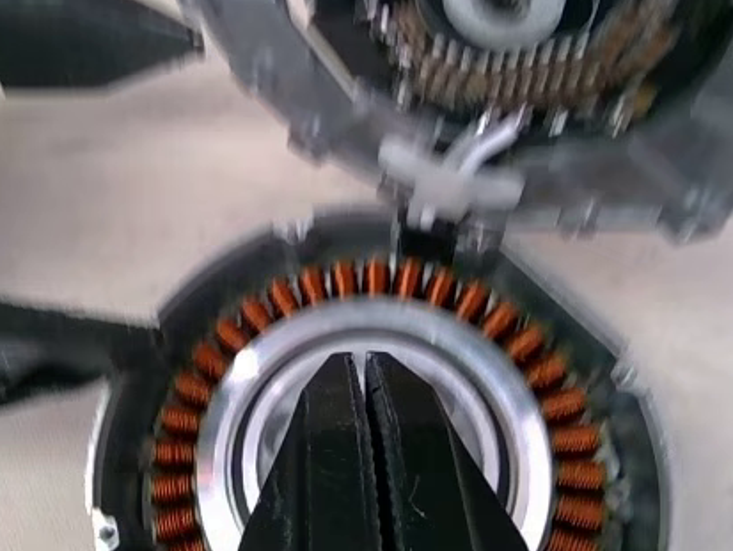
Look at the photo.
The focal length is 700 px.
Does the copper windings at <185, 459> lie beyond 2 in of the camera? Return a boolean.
True
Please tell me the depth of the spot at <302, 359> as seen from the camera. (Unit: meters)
0.122
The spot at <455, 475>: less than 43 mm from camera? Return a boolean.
False
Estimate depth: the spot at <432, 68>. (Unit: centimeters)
10.5
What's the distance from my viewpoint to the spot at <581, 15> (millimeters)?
91
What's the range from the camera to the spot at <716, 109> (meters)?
0.092
